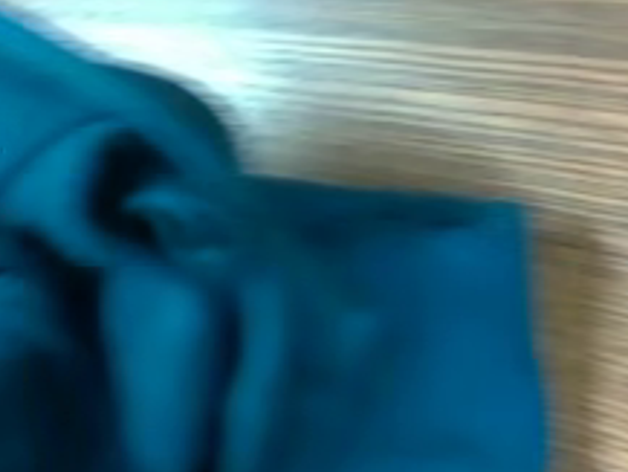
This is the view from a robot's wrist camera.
**Which object has the greater depth, pixel column 620, row 201 or pixel column 215, row 256?**
pixel column 620, row 201

**Give the depth of pixel column 478, row 340 relative to the camera. Measure in meters.**
approximately 0.225 metres

**Would you say pixel column 88, row 395 lies more than 0.5 metres from where the camera is? Write 1 for yes and 0 for no.**
0

**From this vantage point, how far off is pixel column 421, row 456, in meters?**
approximately 0.223 metres

**What distance is pixel column 287, row 221 from the camera at, in meters?**
approximately 0.241 metres

**please estimate depth for pixel column 603, row 444
Measure in meters.**
approximately 0.222 metres

**Between pixel column 478, row 340 and pixel column 88, row 395, how far is it, in meters?**
approximately 0.091 metres

